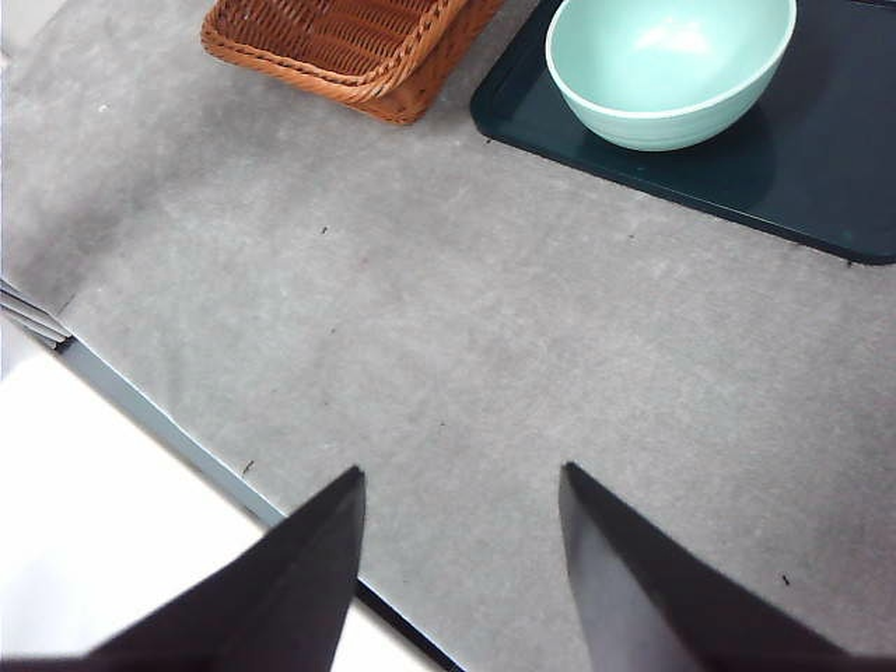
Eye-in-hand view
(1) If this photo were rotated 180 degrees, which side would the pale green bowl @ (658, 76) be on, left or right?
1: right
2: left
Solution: 2
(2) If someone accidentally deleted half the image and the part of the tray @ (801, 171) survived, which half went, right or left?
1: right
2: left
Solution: 2
